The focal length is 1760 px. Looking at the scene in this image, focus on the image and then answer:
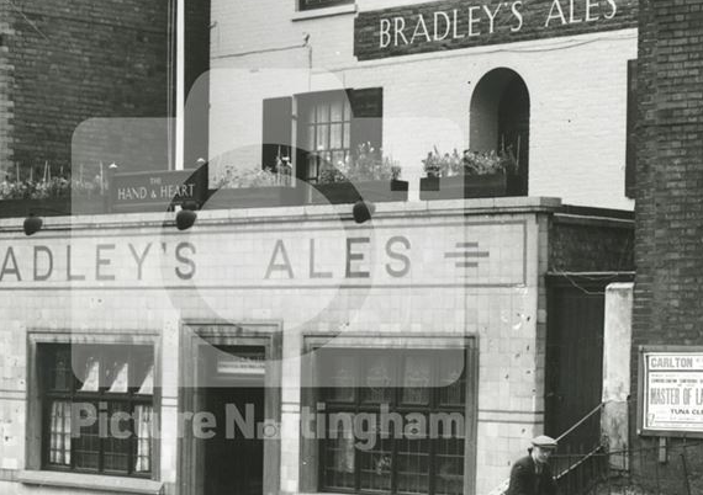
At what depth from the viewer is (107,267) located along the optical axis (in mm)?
24769

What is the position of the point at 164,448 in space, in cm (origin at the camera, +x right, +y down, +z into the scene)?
(-256, 276, 2404)

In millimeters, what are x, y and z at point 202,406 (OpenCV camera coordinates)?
(-2015, 2168, 23839)

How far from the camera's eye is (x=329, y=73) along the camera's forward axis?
27.6 m

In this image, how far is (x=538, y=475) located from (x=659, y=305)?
3167mm

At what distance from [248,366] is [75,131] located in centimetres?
869

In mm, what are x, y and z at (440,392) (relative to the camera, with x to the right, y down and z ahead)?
(1087, 1764, 21518)

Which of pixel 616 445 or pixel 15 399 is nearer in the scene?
pixel 616 445

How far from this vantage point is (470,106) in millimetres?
25955

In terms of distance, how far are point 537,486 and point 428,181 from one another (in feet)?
17.7

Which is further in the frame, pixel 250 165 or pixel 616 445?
pixel 250 165

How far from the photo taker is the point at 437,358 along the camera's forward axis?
70.7 feet

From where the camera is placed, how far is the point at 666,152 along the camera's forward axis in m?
19.6

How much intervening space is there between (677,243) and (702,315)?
85 cm

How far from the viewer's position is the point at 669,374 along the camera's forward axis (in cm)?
1952

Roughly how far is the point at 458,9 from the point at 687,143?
7248mm

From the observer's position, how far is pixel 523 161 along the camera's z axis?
25735 mm

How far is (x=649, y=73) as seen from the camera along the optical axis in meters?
19.8

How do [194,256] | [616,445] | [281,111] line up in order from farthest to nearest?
[281,111], [194,256], [616,445]

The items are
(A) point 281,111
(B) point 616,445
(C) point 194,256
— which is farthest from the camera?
(A) point 281,111

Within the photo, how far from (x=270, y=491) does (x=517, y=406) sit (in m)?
3.92

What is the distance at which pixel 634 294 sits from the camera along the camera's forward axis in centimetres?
1989

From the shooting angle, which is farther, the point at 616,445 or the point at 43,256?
the point at 43,256
